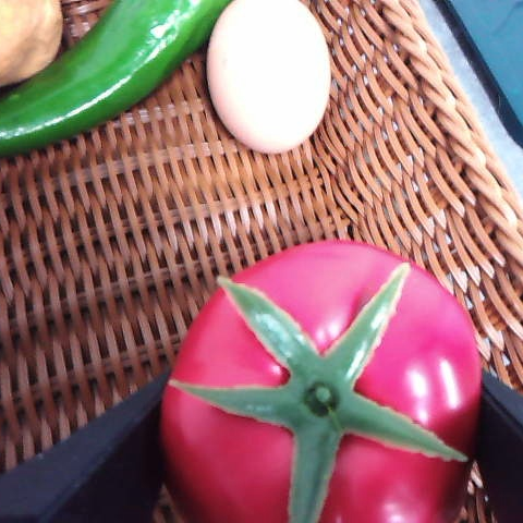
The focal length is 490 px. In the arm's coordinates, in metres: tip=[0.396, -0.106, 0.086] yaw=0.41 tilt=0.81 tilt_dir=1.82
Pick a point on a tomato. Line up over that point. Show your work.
Tomato: at (326, 381)
Where the gripper would land: (327, 381)
Error right in the image ≈ -0.007 m
Error up in the image ≈ -0.008 m
Image right, in the arm's axes = (cos(yaw), sin(yaw)) = (cos(0.41), sin(0.41)) = (0.917, 0.399)
Image up, in the arm's axes = (-sin(yaw), cos(yaw)) = (-0.399, 0.917)
Move = error right × image right + error up × image up = -0.007 × (0.917, 0.399) + (-0.008) × (-0.399, 0.917) = (-0.003, -0.010) m
Goal = tip + move = (0.396, -0.106) + (-0.003, -0.010) = (0.393, -0.116) m
Distance to move = √((-0.003)² + (-0.010)²) = 0.010 m
Lined up before moving (within 0.02 m)? 0.010 < 0.02, so yes
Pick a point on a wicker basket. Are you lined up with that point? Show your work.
Wicker basket: at (98, 283)
Where the gripper would land: (327, 381)
Error right in the image ≈ -0.073 m
Error up in the image ≈ 0.041 m
Image right, in the arm's axes = (cos(yaw), sin(yaw)) = (cos(0.41), sin(0.41)) = (0.917, 0.399)
Image up, in the arm's axes = (-sin(yaw), cos(yaw)) = (-0.399, 0.917)
Move = error right × image right + error up × image up = -0.073 × (0.917, 0.399) + 0.041 × (-0.399, 0.917) = (-0.083, 0.008) m
Goal = tip + move = (0.396, -0.106) + (-0.083, 0.008) = (0.313, -0.098) m
Distance to move = √((-0.083)² + 0.008²) = 0.083 m
Lined up (within 0.02 m)? 0.083 ≥ 0.02, so no
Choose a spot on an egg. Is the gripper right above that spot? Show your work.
Egg: at (269, 71)
Where the gripper would land: (327, 381)
Error right in the image ≈ -0.018 m
Error up in the image ≈ 0.103 m
Image right, in the arm's axes = (cos(yaw), sin(yaw)) = (cos(0.41), sin(0.41)) = (0.917, 0.399)
Image up, in the arm's axes = (-sin(yaw), cos(yaw)) = (-0.399, 0.917)
Move = error right × image right + error up × image up = -0.018 × (0.917, 0.399) + 0.103 × (-0.399, 0.917) = (-0.058, 0.087) m
Goal = tip + move = (0.396, -0.106) + (-0.058, 0.087) = (0.338, -0.019) m
Distance to move = √((-0.058)² + 0.087²) = 0.105 m
Lined up (within 0.02 m)? 0.105 ≥ 0.02, so no
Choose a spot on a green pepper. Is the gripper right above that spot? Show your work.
Green pepper: at (87, 76)
Where the gripper would land: (327, 381)
Error right in the image ≈ -0.079 m
Error up in the image ≈ 0.103 m
Image right, in the arm's axes = (cos(yaw), sin(yaw)) = (cos(0.41), sin(0.41)) = (0.917, 0.399)
Image up, in the arm's axes = (-sin(yaw), cos(yaw)) = (-0.399, 0.917)
Move = error right × image right + error up × image up = -0.079 × (0.917, 0.399) + 0.103 × (-0.399, 0.917) = (-0.114, 0.063) m
Goal = tip + move = (0.396, -0.106) + (-0.114, 0.063) = (0.282, -0.043) m
Distance to move = √((-0.114)² + 0.063²) = 0.130 m
Lined up (within 0.02 m)? 0.130 ≥ 0.02, so no
